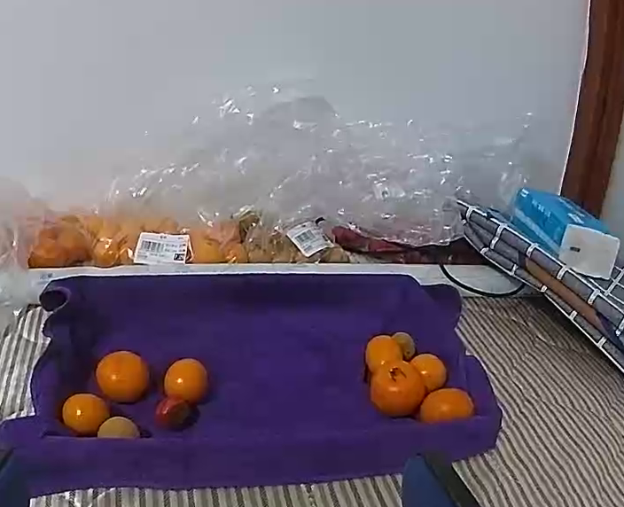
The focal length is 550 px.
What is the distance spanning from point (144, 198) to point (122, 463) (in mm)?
350

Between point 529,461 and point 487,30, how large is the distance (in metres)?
0.55

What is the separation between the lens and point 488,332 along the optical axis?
1.791 feet

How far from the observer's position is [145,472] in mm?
315

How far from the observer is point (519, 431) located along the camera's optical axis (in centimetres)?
41.5

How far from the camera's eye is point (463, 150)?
27.85 inches

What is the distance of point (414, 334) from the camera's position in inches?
19.52

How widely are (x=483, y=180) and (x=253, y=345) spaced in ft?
1.39

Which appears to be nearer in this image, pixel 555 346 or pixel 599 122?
pixel 555 346

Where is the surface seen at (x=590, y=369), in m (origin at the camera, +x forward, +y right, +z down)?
(0.505, 0.294, 0.110)

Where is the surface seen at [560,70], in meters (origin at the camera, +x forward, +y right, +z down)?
(0.738, 0.386, -0.281)

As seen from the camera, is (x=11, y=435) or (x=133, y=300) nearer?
(x=11, y=435)

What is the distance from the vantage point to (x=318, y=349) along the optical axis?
47.0cm

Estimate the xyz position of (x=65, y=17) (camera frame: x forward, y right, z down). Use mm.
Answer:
(517, -259, -269)

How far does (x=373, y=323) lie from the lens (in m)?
0.51

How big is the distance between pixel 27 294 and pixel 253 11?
1.304ft

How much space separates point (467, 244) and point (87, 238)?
1.427ft

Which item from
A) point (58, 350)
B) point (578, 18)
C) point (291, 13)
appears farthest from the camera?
point (578, 18)

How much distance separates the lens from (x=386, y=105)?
2.241 ft

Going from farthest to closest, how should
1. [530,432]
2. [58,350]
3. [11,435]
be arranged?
[530,432]
[58,350]
[11,435]

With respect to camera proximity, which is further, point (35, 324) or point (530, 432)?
point (35, 324)

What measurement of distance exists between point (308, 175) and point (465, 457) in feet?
1.21

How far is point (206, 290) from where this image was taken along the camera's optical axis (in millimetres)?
497
